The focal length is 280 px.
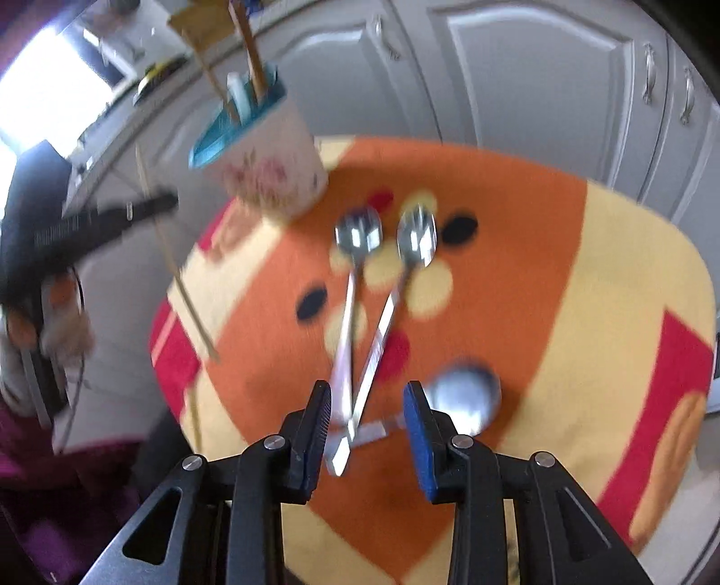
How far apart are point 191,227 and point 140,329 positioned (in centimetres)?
31.8

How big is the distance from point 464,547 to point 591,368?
14.3 centimetres

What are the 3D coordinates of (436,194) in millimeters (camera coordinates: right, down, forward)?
(63, -106, 213)

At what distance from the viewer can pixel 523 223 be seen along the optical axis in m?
0.173

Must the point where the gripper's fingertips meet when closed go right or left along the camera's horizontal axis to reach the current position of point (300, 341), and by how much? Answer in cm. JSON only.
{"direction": "left", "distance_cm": 4.8}

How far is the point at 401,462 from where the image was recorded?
14.8cm

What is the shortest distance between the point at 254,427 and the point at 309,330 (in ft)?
0.296

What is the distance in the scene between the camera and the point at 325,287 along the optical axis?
21.9cm

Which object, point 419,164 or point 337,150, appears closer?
point 419,164

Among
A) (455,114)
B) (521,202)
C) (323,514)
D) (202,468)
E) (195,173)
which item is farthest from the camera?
(195,173)

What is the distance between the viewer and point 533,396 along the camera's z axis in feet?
0.436

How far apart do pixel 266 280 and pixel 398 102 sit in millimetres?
512

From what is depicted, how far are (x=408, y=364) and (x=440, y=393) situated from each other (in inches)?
1.31

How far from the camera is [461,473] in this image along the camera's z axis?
0.218ft

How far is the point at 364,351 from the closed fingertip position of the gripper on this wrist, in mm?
58

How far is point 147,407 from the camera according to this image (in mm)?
681

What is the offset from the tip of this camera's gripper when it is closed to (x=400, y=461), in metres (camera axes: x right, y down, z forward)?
(0.022, 0.048, 0.019)

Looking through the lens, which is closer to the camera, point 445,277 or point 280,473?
point 280,473

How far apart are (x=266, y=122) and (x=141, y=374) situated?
32.21 inches

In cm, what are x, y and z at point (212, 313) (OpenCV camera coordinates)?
(-16.2, -0.6, 27.0)

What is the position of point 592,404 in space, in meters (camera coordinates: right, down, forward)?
(0.135, 0.050, 0.114)

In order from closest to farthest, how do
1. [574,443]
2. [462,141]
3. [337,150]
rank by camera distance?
1. [574,443]
2. [337,150]
3. [462,141]

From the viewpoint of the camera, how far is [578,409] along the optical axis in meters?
0.118

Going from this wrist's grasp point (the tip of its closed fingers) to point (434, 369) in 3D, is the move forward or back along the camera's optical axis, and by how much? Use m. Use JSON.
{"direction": "forward", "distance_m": 0.034}

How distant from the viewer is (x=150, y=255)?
1.787 feet

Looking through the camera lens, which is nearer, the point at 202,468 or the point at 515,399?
the point at 202,468

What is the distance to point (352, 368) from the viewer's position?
18.4 cm
